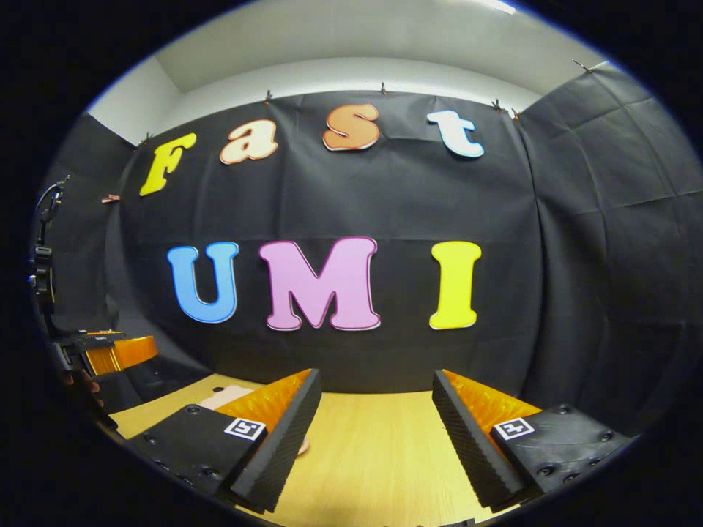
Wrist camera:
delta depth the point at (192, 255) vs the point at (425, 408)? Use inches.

3.6

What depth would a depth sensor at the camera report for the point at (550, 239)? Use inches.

25.8

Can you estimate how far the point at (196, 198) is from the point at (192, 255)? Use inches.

9.9

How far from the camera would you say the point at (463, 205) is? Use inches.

28.2

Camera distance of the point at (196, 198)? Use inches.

28.6

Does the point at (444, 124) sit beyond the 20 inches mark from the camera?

Yes.

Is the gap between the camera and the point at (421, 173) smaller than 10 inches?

No.

